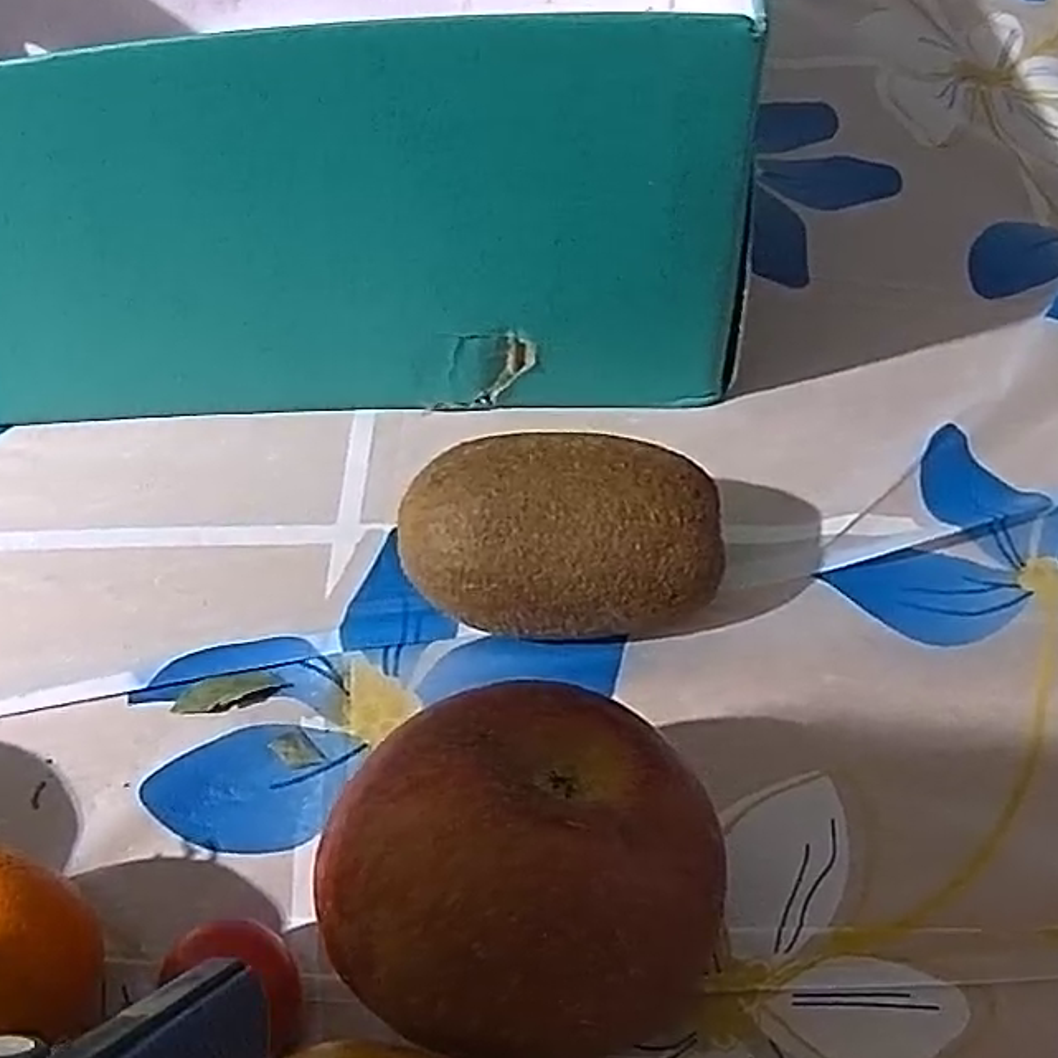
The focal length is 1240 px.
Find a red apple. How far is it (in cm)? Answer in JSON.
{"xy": [525, 850], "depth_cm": 18.0}
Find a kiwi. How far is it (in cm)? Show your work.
Pixel: (525, 530)
Opposite edges: (398, 535), (720, 535)
Size in pixels = 720 − 398 = 322 px
Real size ≈ 6.6 cm
Distance from the camera = focal length × real size / size in pixels = 1240 × 6.6 / 322 = 25.4 cm
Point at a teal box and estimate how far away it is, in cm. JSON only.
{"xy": [322, 83], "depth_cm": 21.3}
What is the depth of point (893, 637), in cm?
26.6
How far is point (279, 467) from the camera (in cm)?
28.5
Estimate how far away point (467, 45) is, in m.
0.21
